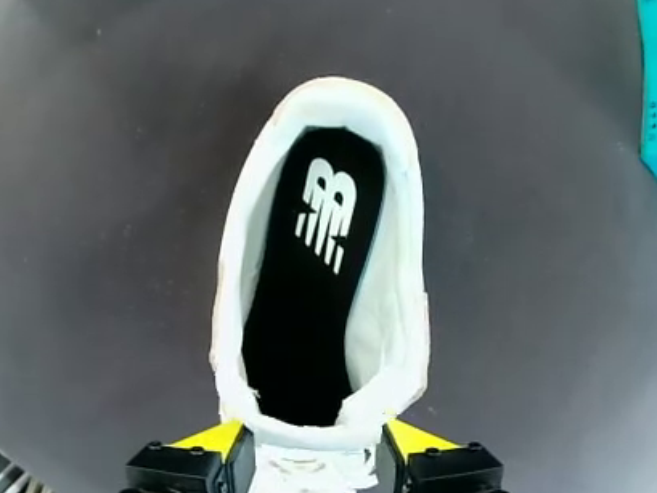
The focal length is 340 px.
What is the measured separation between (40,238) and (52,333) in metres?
0.09

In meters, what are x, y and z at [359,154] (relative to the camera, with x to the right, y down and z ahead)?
(0.016, -0.049, 0.176)

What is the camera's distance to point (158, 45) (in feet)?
0.70

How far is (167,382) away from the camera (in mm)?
236

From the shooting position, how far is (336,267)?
0.619ft

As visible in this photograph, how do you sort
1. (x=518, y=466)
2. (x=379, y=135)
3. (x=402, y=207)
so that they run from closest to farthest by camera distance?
(x=379, y=135), (x=402, y=207), (x=518, y=466)

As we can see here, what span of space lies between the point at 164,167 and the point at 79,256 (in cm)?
10.8

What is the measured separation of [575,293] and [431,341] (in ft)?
0.46

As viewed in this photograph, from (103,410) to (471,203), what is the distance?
1.188ft

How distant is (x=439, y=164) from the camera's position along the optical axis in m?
0.22

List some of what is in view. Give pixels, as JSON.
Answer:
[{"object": "tongue", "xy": [294, 484]}]

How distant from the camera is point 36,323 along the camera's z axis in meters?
0.23

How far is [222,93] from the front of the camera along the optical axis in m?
0.22

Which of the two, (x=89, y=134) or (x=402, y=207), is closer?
(x=402, y=207)

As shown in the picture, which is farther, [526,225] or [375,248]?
[526,225]

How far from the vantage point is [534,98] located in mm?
219

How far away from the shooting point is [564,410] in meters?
0.24

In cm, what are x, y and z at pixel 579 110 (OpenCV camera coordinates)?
(21.7, -12.9, 21.9)
